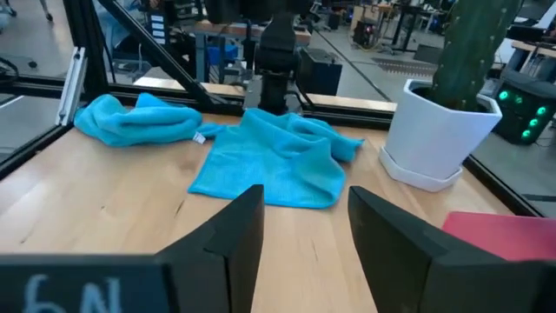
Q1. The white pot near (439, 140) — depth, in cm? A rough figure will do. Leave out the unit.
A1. 40

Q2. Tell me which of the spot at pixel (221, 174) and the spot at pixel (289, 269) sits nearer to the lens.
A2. spot at pixel (289, 269)

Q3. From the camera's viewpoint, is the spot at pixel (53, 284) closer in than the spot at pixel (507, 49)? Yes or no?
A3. Yes

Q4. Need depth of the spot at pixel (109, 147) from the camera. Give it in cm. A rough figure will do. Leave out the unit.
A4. 44

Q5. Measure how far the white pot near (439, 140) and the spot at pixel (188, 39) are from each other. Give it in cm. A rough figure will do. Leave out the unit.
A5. 160

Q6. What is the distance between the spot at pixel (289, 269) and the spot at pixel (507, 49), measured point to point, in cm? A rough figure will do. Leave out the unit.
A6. 389

